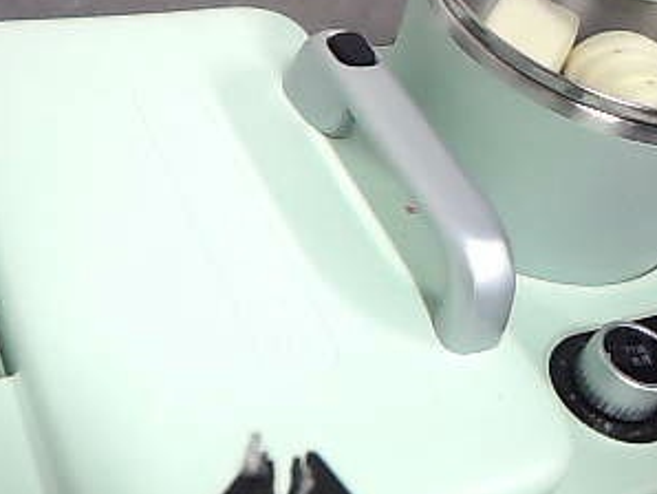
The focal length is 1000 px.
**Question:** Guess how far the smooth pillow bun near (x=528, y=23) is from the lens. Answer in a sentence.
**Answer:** In this image, the depth of the smooth pillow bun near (x=528, y=23) is roughly 17.2 inches.

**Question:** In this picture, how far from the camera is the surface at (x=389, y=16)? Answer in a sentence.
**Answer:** The camera is separated from the surface at (x=389, y=16) by 25.3 inches.

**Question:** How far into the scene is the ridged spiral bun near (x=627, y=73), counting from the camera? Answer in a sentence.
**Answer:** The ridged spiral bun near (x=627, y=73) appears at a camera distance of 16.4 inches.

